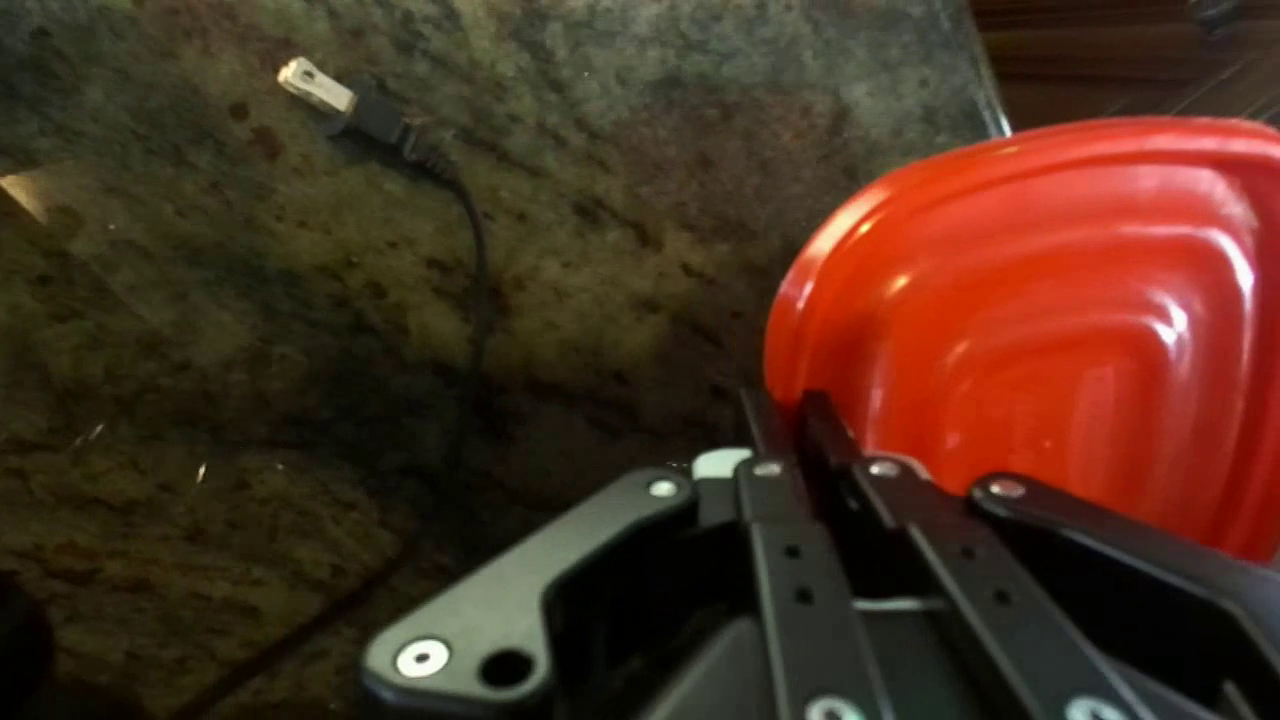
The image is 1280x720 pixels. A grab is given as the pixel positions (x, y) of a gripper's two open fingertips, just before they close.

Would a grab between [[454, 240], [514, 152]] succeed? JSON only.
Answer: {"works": false, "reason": "misses"}

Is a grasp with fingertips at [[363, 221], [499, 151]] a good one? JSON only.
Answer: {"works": false, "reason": "misses"}

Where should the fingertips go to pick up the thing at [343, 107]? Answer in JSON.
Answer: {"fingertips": [[332, 155], [397, 61]]}

